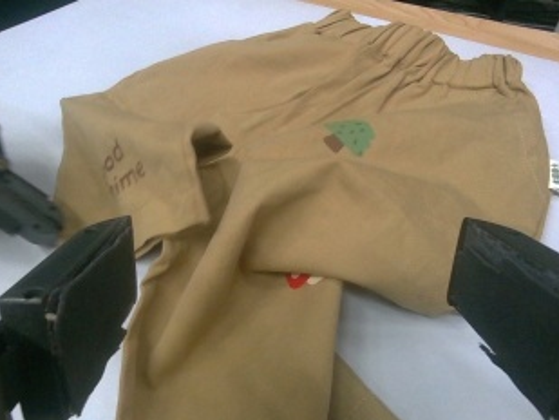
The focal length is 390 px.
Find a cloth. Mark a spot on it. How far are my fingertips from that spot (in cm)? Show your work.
Where the fingertips would meet: at (283, 239), depth: about 11.2 cm
Cloth: at (283, 105), depth: about 29.5 cm
Ahead = object depth - fingertip depth = 29.5 - 11.2 = 18.3 cm
Right of the fingertips: about 1.4 cm
Down from the fingertips: about -9.0 cm
Total distance = sqrt(ahead^2 + right^2 + down^2) = sqrt(18.3^2 + 1.4^2 + (-9.0)^2) = 20.4 cm
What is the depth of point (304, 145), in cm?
23.4
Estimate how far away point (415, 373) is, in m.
0.168
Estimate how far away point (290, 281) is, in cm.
19.3
